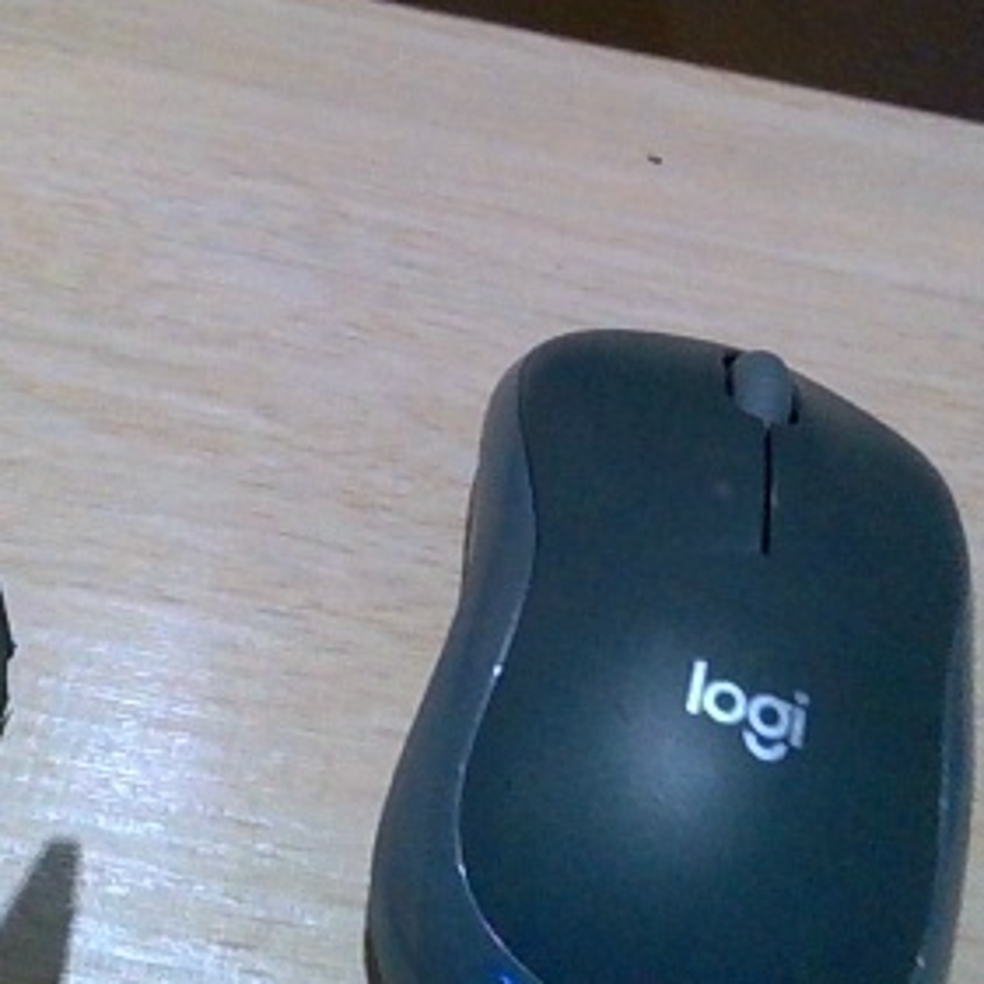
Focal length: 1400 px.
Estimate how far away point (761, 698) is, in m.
0.13
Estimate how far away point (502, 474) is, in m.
0.15
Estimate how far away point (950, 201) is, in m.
0.23
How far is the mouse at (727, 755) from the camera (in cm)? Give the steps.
Actual span ≈ 5.3 cm
Endpoints: (422, 709), (972, 792)
Apparent span = sqrt((972 - 422)^2 + (792 - 709)^2) = 556 px
Distance from the camera = focal length * actual span / apparent span = 1400 * 5.3 / 556 = 13.3 cm
